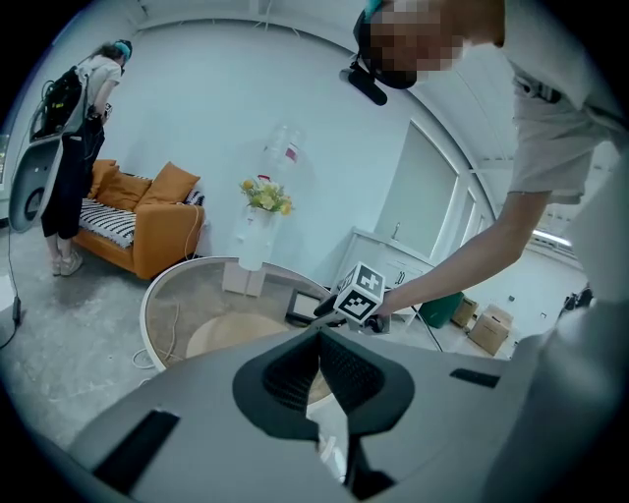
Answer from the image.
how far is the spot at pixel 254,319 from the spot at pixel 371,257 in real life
It comes to 0.949 metres.
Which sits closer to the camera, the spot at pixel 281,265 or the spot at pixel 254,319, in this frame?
Pretty sure it's the spot at pixel 254,319.
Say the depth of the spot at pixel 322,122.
1.097 metres from the camera.
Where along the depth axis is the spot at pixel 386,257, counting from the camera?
1.102 metres or so.
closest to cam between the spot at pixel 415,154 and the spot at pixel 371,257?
The spot at pixel 371,257.
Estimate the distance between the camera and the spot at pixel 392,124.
1.242 metres or so.
